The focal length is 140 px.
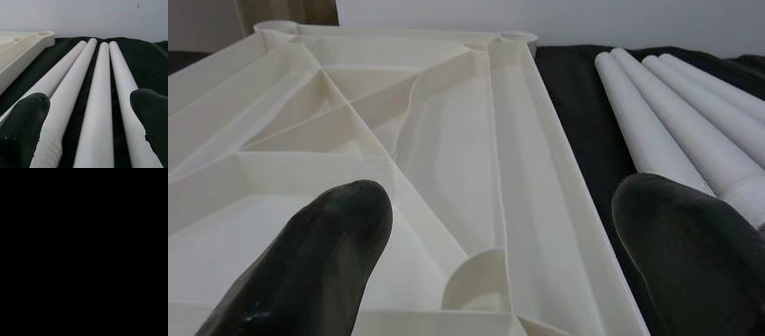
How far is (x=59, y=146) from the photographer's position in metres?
0.13

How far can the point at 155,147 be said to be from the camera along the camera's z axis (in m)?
0.07

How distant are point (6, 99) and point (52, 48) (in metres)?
0.22

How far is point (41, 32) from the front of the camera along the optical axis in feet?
1.42

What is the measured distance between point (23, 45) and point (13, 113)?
0.31m

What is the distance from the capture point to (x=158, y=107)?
0.07 meters

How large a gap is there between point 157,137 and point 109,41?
40.2 centimetres

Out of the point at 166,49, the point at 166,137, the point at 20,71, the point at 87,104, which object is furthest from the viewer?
the point at 166,49

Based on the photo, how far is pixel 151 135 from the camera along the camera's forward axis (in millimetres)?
78

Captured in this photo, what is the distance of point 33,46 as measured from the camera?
32.4 cm

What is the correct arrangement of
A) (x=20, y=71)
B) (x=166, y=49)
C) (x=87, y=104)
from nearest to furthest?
(x=87, y=104) → (x=20, y=71) → (x=166, y=49)

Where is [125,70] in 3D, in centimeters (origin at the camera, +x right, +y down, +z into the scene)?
(7.3, -2.4, 24.9)

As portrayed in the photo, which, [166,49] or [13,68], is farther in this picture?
[166,49]

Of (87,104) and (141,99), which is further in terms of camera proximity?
(87,104)

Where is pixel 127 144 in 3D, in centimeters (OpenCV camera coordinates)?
(4.6, 6.5, 15.2)

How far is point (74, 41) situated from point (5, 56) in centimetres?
22.2

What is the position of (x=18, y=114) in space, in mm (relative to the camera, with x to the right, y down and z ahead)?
(-31, 14, 66)

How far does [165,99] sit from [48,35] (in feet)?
1.26

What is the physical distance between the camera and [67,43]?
1.381 feet

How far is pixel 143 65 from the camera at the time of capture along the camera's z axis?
1.054ft

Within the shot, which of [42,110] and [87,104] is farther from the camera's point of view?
[87,104]

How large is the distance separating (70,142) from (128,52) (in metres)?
0.30

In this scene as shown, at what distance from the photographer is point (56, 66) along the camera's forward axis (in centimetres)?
26.1
